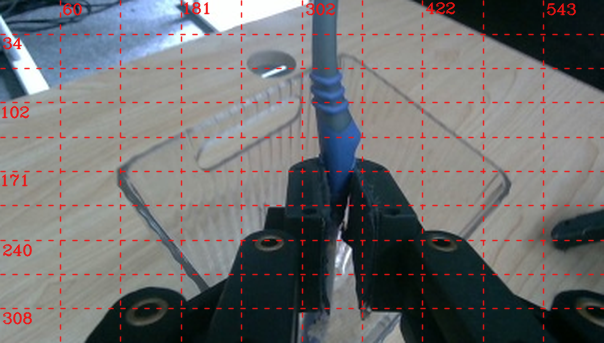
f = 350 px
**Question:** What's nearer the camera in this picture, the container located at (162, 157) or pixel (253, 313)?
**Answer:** pixel (253, 313)

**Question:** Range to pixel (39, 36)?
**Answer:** about 1.437 m

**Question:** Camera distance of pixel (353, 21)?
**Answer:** about 0.427 m

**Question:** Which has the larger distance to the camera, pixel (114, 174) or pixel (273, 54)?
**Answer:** pixel (273, 54)

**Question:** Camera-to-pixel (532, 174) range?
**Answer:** about 0.280 m

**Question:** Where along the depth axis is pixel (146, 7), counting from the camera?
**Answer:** about 1.661 m

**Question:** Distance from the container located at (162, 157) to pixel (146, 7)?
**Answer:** about 1.864 m

